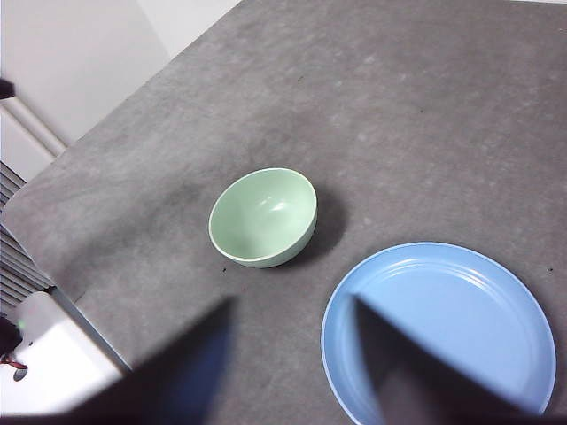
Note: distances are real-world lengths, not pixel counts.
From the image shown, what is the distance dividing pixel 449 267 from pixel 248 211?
25.0 centimetres

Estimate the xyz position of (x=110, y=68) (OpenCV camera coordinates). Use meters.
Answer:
(-0.586, -0.465, 1.306)

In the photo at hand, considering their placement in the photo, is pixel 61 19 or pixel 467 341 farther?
pixel 61 19

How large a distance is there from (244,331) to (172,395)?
389 mm

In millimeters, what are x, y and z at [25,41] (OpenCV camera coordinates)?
(-743, -477, 1116)

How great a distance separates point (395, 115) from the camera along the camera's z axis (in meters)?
0.578

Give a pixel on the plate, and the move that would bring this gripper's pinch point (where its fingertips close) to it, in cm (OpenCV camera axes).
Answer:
(478, 293), offset (18.5, 5.2, 27.4)

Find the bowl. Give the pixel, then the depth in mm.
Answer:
(263, 215), 516 mm

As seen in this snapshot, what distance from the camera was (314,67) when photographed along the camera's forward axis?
2.309 feet

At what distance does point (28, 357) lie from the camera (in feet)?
1.672

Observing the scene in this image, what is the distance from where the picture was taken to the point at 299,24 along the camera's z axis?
2.647ft

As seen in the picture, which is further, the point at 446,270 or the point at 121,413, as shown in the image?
the point at 446,270

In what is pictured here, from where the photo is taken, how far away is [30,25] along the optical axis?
3.629 feet

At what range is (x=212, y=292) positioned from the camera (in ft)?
1.611

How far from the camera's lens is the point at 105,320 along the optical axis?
20.14 inches

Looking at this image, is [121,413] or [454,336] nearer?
[121,413]

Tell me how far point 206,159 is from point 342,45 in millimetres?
324

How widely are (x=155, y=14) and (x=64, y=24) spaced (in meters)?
0.262

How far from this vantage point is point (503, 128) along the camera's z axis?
50.8 cm
